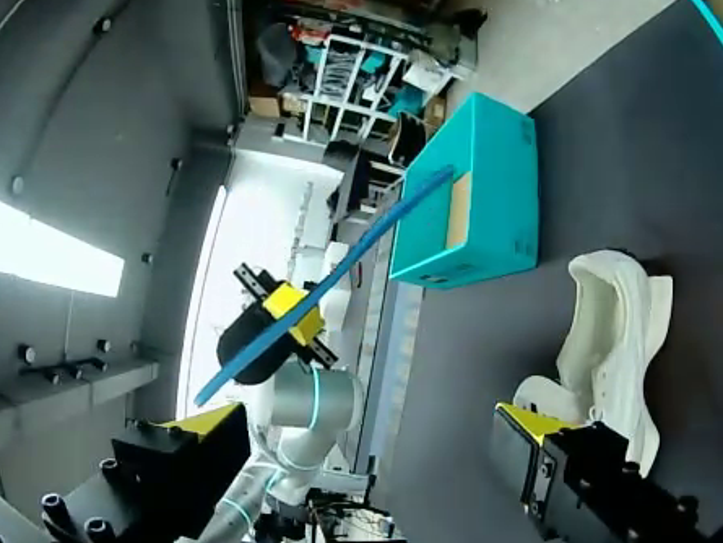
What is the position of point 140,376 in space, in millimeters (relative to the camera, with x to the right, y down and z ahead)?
(-2950, 1353, 3698)

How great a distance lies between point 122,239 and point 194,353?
6.403 ft

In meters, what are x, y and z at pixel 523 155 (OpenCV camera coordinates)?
(0.282, -0.206, 0.526)

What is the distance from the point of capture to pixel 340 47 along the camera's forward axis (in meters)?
2.917

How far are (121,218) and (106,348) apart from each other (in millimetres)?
1556

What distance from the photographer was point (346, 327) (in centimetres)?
202.1

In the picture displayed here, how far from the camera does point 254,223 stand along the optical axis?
16.005 ft

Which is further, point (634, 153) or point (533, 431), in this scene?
point (634, 153)

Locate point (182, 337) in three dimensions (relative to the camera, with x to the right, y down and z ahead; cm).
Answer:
(-261.3, 93.4, 443.9)

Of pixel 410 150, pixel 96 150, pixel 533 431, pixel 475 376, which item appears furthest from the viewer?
pixel 96 150

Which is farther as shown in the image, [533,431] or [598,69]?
[598,69]

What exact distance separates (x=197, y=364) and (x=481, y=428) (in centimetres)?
482.9

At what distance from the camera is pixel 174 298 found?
4478 millimetres

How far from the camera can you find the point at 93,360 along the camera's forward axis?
9.493 feet

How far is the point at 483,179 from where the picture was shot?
19.36 inches

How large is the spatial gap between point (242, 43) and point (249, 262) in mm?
3107

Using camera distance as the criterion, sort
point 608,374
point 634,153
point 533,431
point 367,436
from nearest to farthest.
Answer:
point 533,431 < point 608,374 < point 634,153 < point 367,436

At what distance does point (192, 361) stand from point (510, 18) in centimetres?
559.0

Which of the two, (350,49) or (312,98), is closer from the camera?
(350,49)

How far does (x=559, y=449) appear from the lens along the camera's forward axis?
63 mm

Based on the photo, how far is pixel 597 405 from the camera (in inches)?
8.78

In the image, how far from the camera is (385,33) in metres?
2.609

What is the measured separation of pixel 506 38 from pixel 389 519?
367.1 cm
